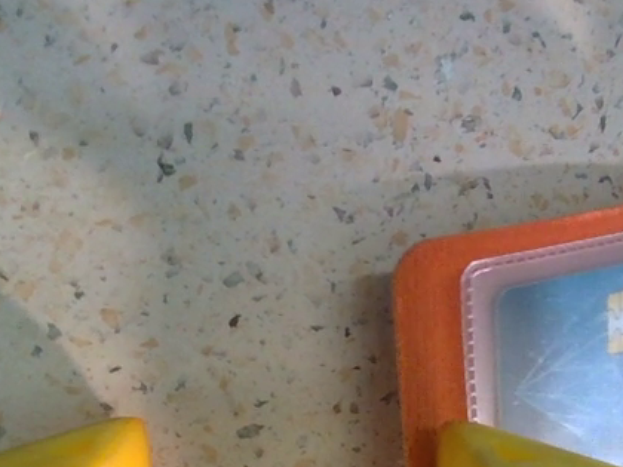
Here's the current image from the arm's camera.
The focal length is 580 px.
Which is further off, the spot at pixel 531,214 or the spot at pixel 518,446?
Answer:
spot at pixel 531,214
